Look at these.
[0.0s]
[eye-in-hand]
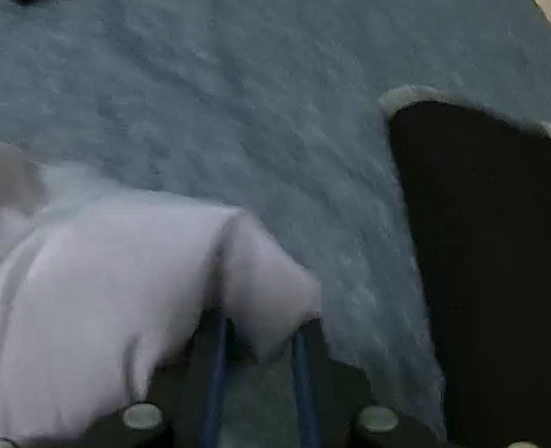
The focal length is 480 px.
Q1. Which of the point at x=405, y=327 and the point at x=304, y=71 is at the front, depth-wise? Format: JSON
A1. {"estimate": "point at x=405, y=327"}

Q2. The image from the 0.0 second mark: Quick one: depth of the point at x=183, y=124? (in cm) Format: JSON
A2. {"estimate_cm": 36.9}

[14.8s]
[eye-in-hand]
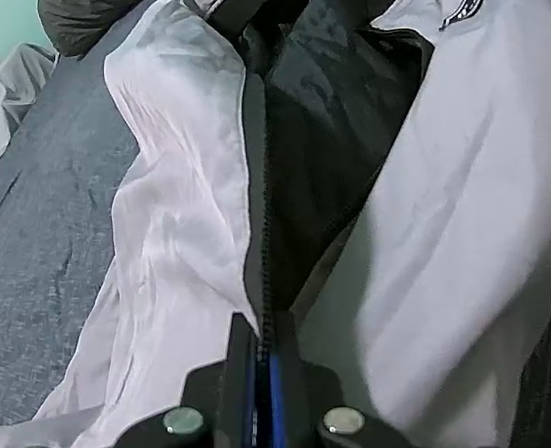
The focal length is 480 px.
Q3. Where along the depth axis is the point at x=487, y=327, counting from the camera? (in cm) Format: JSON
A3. {"estimate_cm": 10.6}

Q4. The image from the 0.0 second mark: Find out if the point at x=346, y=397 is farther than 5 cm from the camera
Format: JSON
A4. {"estimate": true}

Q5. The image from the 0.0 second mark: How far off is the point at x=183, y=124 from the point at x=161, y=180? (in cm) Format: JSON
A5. {"estimate_cm": 5.5}

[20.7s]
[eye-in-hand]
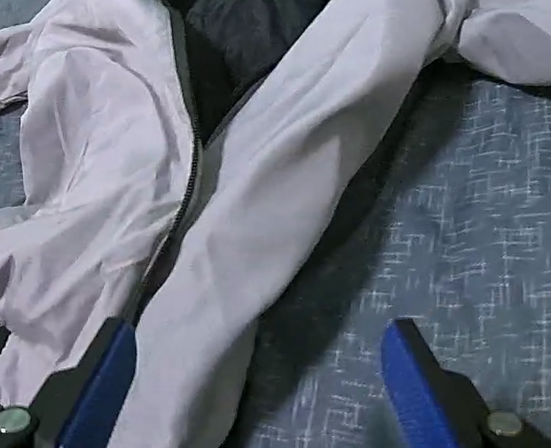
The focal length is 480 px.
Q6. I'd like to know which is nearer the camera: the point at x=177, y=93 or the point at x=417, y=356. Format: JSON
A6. {"estimate": "point at x=417, y=356"}

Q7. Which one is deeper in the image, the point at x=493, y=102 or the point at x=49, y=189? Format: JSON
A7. {"estimate": "point at x=49, y=189"}

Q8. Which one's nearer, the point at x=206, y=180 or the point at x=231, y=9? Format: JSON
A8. {"estimate": "point at x=206, y=180"}

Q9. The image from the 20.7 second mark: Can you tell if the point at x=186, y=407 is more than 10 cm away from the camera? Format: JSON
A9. {"estimate": true}

